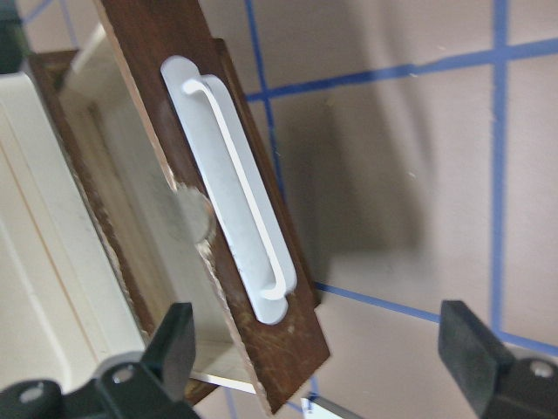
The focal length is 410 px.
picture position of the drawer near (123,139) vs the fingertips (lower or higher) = higher
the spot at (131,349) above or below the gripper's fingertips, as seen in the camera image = below
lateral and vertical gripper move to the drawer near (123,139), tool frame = left by 158 millimeters, then up by 56 millimeters
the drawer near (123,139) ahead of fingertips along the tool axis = 209 millimeters
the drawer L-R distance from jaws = left by 158 millimeters
